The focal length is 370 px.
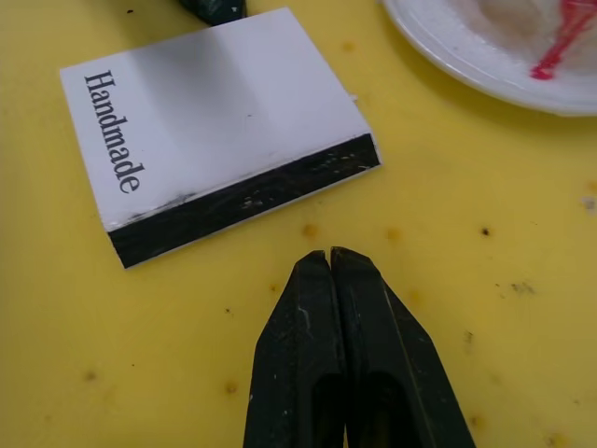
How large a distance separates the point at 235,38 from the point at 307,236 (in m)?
0.079

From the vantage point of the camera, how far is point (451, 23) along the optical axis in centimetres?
12.7

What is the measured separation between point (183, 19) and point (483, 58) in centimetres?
11.1

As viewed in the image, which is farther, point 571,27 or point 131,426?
point 571,27

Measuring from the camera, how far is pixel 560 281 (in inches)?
4.09

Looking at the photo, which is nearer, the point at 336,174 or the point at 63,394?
the point at 63,394

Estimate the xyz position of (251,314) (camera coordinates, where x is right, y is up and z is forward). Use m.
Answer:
(-0.012, -0.024, 0.096)

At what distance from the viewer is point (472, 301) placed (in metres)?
0.100

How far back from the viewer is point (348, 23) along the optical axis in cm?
14.4

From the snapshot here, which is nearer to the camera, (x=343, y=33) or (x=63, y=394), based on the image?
(x=63, y=394)

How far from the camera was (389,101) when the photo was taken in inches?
5.08

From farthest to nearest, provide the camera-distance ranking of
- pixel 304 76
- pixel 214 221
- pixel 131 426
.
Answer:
pixel 304 76 → pixel 214 221 → pixel 131 426

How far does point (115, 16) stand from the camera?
0.139m

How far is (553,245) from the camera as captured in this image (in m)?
0.108

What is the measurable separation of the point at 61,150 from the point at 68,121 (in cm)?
1.1

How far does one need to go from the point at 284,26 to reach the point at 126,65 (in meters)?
0.058

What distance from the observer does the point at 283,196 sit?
110 millimetres

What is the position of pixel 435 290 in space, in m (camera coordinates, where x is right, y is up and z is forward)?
(0.038, -0.019, 0.101)

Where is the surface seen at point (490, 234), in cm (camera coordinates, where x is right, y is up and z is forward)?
(5.8, -0.4, 10.9)

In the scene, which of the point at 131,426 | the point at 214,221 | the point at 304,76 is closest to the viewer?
the point at 131,426

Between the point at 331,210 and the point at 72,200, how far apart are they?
7.6cm

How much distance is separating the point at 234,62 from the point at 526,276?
0.380 ft

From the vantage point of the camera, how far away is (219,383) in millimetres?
88
